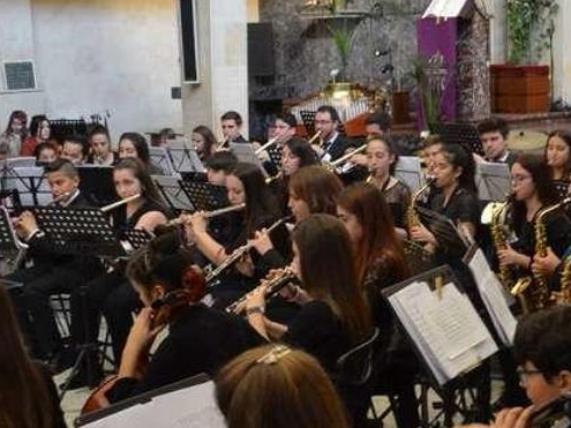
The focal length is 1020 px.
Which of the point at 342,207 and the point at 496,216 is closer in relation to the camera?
the point at 342,207

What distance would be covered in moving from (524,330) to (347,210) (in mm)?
2228

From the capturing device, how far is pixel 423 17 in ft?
46.7

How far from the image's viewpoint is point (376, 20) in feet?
56.3

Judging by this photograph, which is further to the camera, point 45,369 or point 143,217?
point 143,217

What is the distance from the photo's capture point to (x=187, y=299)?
12.1 feet

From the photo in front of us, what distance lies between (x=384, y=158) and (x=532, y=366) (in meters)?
4.67

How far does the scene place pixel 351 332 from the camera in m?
4.10

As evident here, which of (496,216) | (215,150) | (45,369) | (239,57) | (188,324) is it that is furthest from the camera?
(239,57)

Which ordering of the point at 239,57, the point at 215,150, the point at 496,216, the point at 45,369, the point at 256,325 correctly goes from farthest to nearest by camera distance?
the point at 239,57 → the point at 215,150 → the point at 496,216 → the point at 256,325 → the point at 45,369

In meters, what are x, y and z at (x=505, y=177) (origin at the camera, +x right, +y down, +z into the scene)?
(1.54, -0.26, 7.28)

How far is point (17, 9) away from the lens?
14481mm

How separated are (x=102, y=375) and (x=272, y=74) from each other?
11152 mm

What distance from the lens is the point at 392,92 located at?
15.9 meters

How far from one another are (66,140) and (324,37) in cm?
841

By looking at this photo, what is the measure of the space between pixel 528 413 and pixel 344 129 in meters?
11.6

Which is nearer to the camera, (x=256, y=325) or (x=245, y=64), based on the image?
(x=256, y=325)

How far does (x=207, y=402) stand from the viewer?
9.24ft

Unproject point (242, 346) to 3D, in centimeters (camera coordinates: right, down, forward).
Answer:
(-16, 49, 373)

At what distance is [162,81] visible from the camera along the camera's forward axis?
16597 mm

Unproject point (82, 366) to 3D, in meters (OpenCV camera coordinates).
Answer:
(-1.35, 1.01, 6.73)

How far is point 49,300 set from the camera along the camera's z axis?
691 cm

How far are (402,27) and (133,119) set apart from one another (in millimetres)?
4634
